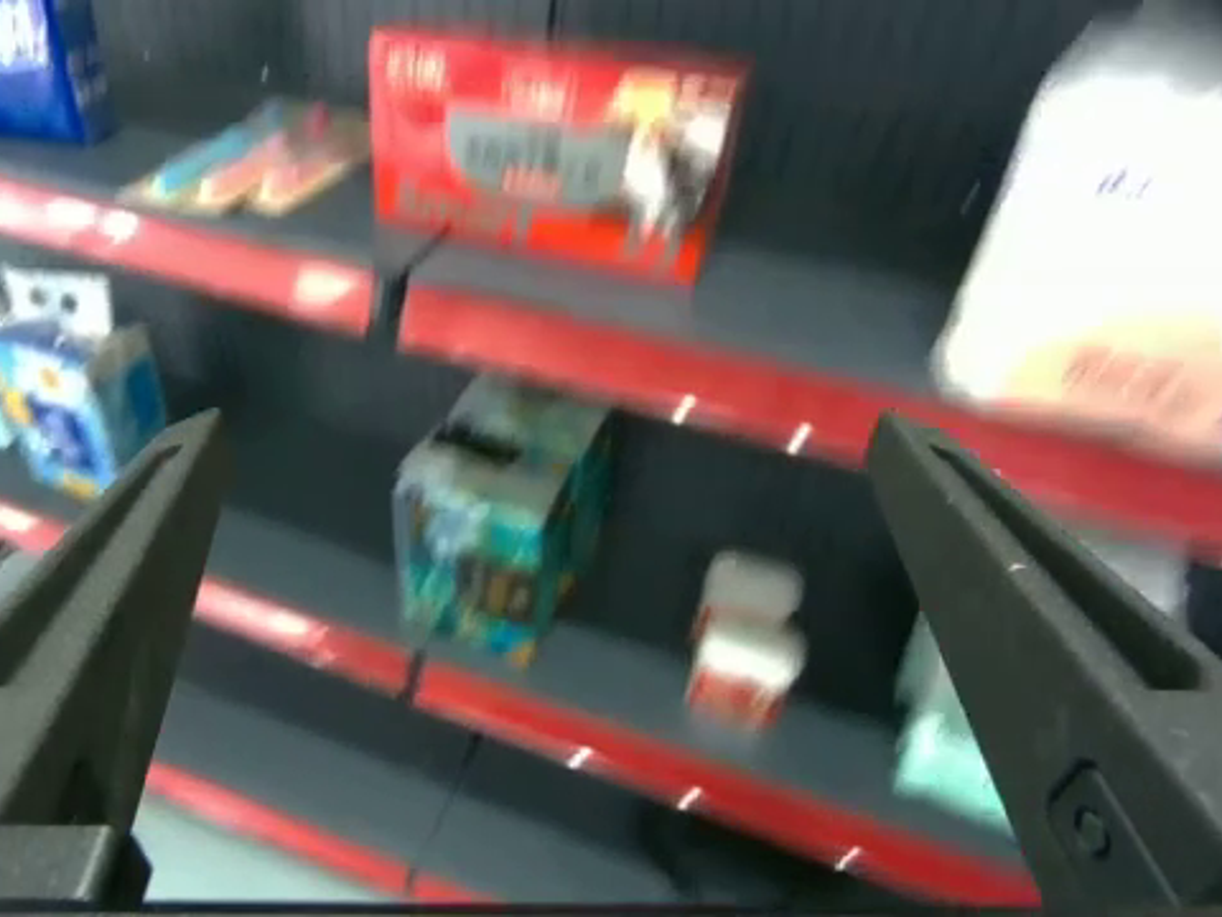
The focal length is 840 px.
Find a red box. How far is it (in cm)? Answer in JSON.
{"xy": [518, 123], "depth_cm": 52.0}
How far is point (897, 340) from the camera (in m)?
0.50
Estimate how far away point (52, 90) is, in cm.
63.5
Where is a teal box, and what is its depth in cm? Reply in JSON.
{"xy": [505, 475], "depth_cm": 68.4}
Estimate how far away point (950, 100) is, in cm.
60.7
